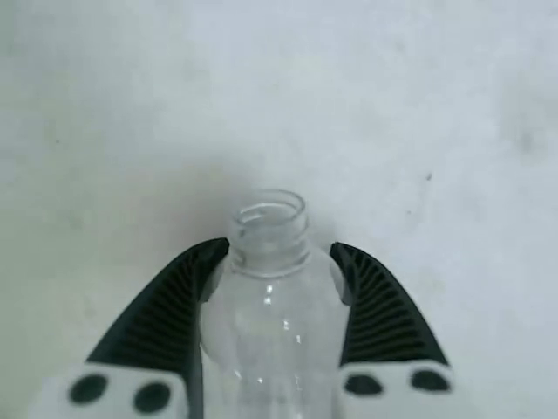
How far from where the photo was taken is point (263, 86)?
0.105m

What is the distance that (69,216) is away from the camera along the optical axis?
0.126 m

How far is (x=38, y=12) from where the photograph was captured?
0.322 ft

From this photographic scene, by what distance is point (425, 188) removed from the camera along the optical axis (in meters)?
0.115

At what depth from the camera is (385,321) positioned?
94mm

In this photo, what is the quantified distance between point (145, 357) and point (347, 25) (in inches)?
3.50

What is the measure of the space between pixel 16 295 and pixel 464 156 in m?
0.157

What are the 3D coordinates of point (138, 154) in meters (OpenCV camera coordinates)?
(-0.043, -0.016, 0.115)

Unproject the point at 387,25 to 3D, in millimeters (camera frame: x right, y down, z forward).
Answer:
(25, -45, 96)

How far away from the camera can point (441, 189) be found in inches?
4.54

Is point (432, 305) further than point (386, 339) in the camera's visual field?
Yes

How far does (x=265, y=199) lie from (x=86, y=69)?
60 millimetres

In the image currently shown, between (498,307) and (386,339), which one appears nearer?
(386,339)

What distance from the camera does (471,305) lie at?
0.439 feet

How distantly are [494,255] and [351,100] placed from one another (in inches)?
2.67

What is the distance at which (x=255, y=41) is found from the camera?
0.325 feet

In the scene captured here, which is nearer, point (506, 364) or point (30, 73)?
point (30, 73)

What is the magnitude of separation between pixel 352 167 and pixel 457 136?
2.9 cm

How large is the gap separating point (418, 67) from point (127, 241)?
10.1 cm

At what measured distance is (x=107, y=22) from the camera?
0.324 ft

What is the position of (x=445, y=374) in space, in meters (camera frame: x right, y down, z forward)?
(0.032, 0.033, 0.078)
